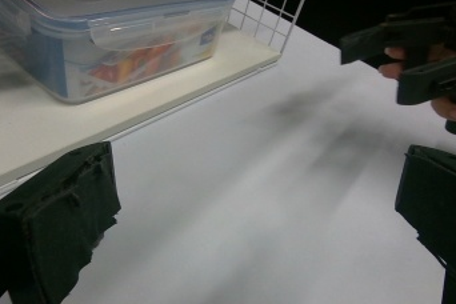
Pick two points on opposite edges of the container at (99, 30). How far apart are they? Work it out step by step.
Actual size ≈ 18.8 cm
Opposite edges: (0, 44), (215, 44)
Size in the image = 215 - 0 = 215 px
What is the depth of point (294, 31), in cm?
51.6
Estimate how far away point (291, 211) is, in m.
0.220
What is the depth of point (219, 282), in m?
0.167
